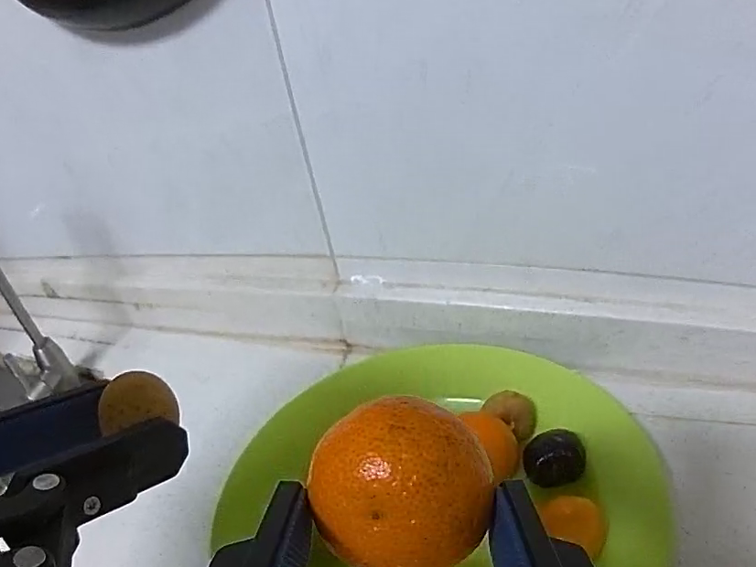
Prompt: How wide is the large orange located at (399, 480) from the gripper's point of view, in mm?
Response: Around 38 mm.

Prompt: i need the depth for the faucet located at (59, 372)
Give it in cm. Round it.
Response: Around 37 cm.

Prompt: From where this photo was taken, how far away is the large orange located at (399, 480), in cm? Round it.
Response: Around 11 cm.

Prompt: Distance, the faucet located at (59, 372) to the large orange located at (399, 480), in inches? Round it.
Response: Around 15 in.

